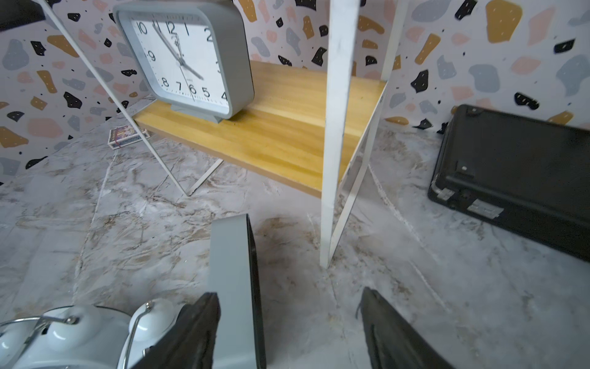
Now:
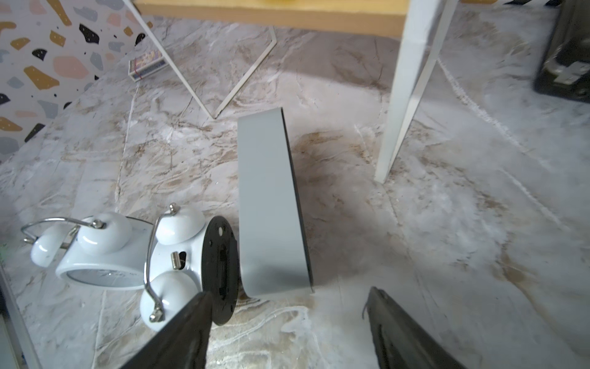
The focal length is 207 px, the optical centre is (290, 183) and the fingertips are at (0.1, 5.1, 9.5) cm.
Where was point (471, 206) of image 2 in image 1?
[388, 290]
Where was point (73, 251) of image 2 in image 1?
[36, 347]
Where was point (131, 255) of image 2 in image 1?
[96, 348]
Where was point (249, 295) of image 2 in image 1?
out of view
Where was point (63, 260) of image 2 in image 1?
[23, 357]
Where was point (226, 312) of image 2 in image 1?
out of view
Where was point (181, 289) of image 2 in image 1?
out of view
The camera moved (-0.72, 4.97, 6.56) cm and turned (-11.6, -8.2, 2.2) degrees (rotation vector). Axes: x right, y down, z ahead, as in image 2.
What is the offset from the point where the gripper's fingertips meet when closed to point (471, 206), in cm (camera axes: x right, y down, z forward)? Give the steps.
Same point in image 1: (388, 290)
Lens distortion: small
Without the rotation = (388, 290) rotated by (11.6, 8.2, -2.2) degrees = (421, 243)
Shift in x = 421 - 471 = -50 px
Pixels from centre = 421 - 290 = 131 px
Depth = (focal length * move right - pixels from centre * move ahead) / shift = (207 * (-0.72) - 131 * 6.56) / (-50) = (-149.04 - 859.36) / (-50) = -1008.4 / (-50) = 20.2 cm
Right of the camera = (x - centre x) * depth / focal length = (471 - 290) * 20.2 / 207 = 17.7 cm
Down from the camera = (y - centre y) * depth / focal length = (206 - 183) * 20.2 / 207 = 2.2 cm
From the fingertips = (right, down, depth) - fingertips = (17.7, 2.2, 20.2) - (0.1, 5.1, 9.5) = (17.6, -2.9, 10.7) cm
Between the fingers? no
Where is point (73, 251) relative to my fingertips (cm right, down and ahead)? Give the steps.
Same point in image 1: (36, 347)
Lens distortion: small
Without the rotation = (36, 347) rotated by (11.6, 8.2, -2.2) degrees = (126, 278)
Shift in x = 126 - 73 = 53 px
Pixels from centre = 126 - 290 = -164 px
Depth = (focal length * move right - pixels from centre * move ahead) / shift = (207 * (-0.72) - (-164) * 6.56) / 53 = (-149.04 - (-1075.84)) / 53 = 926.8 / 53 = 17.5 cm
Right of the camera: about -18.5 cm
Down from the camera: about 5.4 cm
From the fingertips = (right, down, depth) - fingertips = (-18.5, 5.4, 17.5) - (0.1, 5.1, 9.5) = (-18.6, 0.3, 8.0) cm
Between the fingers? no
